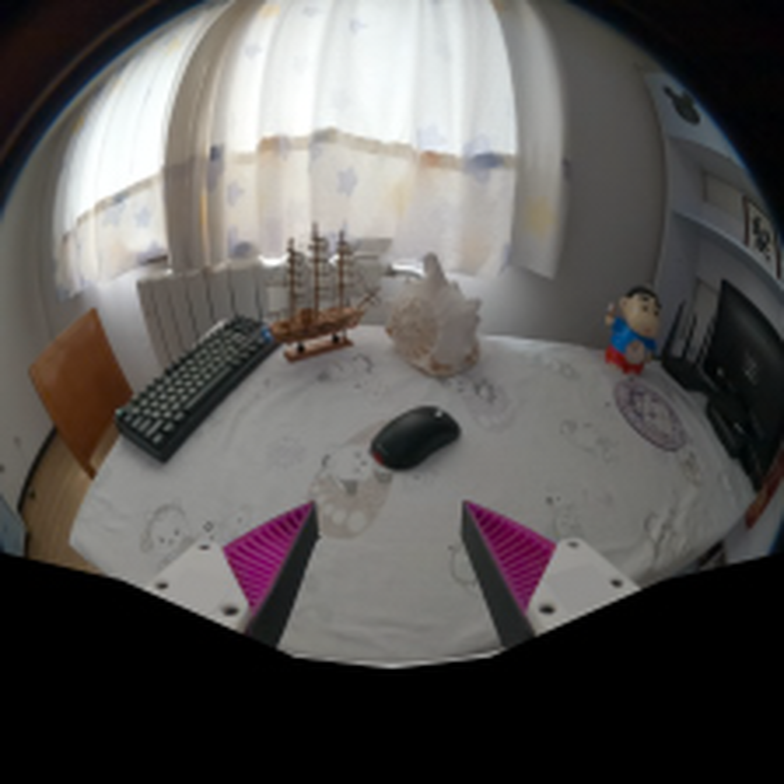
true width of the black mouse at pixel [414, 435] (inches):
2.2
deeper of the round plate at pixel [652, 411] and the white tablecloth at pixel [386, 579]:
round plate
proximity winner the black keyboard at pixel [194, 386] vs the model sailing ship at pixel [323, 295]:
black keyboard
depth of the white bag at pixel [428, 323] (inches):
19.9
